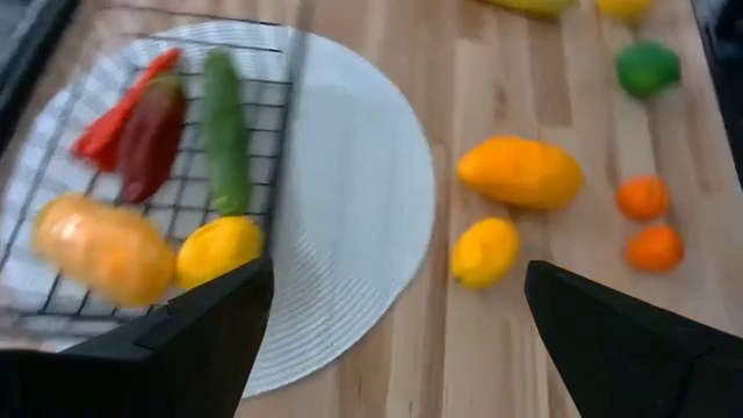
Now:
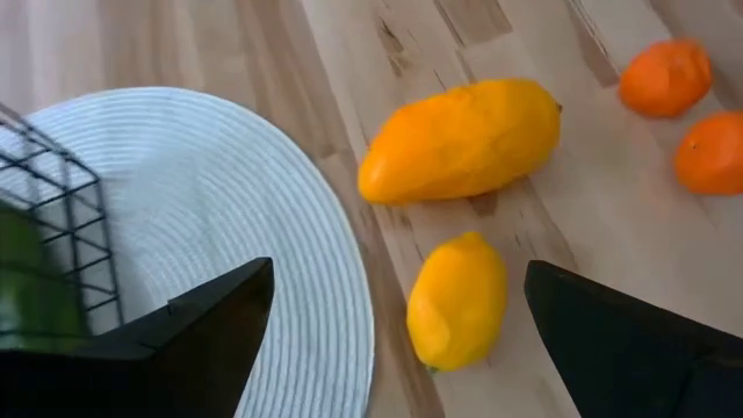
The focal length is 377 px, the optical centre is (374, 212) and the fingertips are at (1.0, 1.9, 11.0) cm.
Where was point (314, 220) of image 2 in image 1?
[415, 175]
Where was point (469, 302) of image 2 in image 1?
[497, 251]
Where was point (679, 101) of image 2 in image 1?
[644, 212]
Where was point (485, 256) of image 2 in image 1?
[513, 235]
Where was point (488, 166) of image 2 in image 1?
[535, 189]
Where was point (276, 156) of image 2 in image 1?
[407, 127]
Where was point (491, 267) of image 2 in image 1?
[516, 239]
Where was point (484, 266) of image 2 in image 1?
[511, 239]
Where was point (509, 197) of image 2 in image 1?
[531, 217]
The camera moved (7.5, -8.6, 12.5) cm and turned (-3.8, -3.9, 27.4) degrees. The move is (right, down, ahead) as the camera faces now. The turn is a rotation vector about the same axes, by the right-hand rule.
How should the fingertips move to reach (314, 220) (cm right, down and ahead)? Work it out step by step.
In image 1: (415, 175)
Lens distortion: small
Corrected for the turn = (415, 175) rotated by (3.8, 3.9, -27.4) degrees = (413, 129)
Disparity in x = 413 - 314 = 99 px
Pixels from centre = 413 - 374 = 39 px
Depth = (focal length * move right - pixels from centre * move ahead) / disparity = (377 * 7.5 - 39 * 12.5) / 99 = (2827.5 - 487.5) / 99 = 2340 / 99 = 23.6 cm
Right of the camera = (x - centre x) * depth / focal length = (314 - 374) * 23.6 / 377 = -3.8 cm
Down from the camera = (y - centre y) * depth / focal length = (220 - 212) * 23.6 / 377 = 0.5 cm
From the fingertips = (right, down, depth) - fingertips = (-3.8, 0.5, 23.6) - (1.0, 1.9, 11.0) = (-4.8, -1.4, 12.6) cm
If I closed now, would that point be between the fingertips? no
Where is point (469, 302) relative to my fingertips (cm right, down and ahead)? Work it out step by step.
In image 1: (497, 251)
Lens distortion: small
Corrected for the turn = (497, 251) rotated by (3.8, 3.9, -27.4) degrees = (524, 159)
Disparity in y = 159 - 302 = -143 px
Pixels from centre = 159 - 212 = -53 px
Depth = (focal length * move down - pixels from centre * move ahead) / disparity = (377 * (-8.6) - (-53) * 12.5) / (-143) = (-3242.2 - (-662.5)) / (-143) = -2579.7 / (-143) = 18.0 cm
Right of the camera = (x - centre x) * depth / focal length = (469 - 374) * 18.0 / 377 = 4.5 cm
Down from the camera = (y - centre y) * depth / focal length = (302 - 212) * 18.0 / 377 = 4.3 cm
From the fingertips = (right, down, depth) - fingertips = (4.5, 4.3, 18.0) - (1.0, 1.9, 11.0) = (3.5, 2.4, 7.0) cm
If I closed now, would that point be between the fingertips? no
